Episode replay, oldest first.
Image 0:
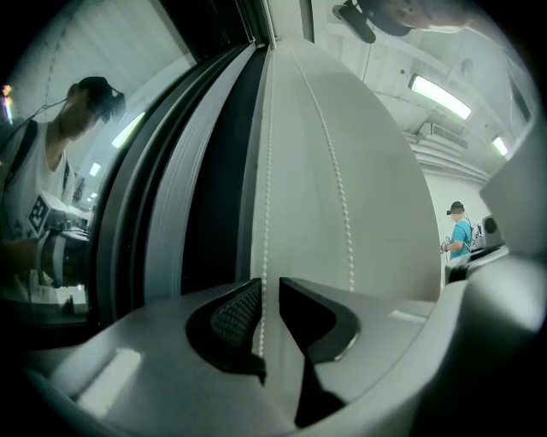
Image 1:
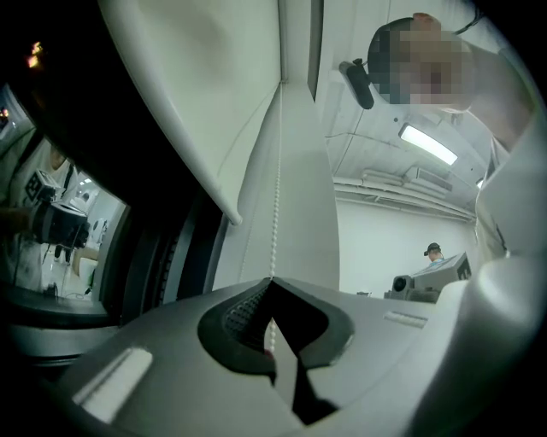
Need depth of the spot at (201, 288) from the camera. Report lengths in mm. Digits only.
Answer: 179
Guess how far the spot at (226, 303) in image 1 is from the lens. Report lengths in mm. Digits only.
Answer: 64
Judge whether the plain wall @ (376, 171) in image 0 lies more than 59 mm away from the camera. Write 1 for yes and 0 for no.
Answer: 1
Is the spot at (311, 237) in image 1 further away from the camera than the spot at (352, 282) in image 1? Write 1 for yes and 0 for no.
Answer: 0
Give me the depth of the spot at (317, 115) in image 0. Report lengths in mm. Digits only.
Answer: 157
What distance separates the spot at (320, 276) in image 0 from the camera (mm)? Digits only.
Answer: 117
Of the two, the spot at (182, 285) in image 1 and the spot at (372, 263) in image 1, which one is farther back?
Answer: spot at (372, 263) in image 1
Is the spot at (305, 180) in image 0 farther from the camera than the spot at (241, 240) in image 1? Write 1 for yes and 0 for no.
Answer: 0
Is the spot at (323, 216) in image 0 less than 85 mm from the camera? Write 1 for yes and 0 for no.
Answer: 0
